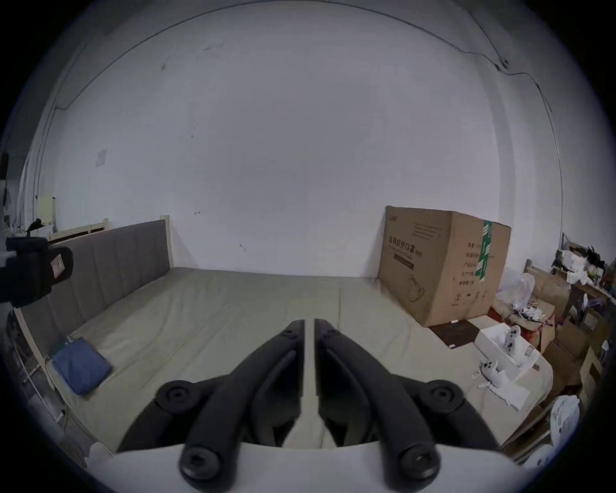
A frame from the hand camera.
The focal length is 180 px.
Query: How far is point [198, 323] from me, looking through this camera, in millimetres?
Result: 582 millimeters
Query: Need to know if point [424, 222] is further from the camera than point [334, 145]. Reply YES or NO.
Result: NO
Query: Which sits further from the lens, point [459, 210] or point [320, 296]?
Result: Point [459, 210]
